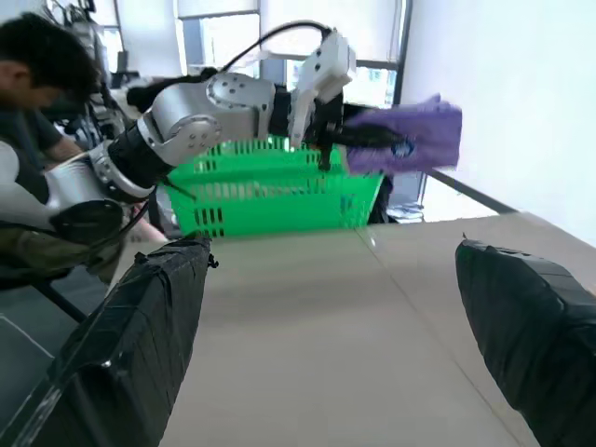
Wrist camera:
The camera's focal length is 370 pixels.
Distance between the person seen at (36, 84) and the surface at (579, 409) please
1.13 m
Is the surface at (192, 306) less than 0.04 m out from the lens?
no
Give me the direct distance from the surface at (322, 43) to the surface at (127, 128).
0.21 m
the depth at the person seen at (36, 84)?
0.89 m
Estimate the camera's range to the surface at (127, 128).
0.36 m
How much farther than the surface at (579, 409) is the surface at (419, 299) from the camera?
0.42 m
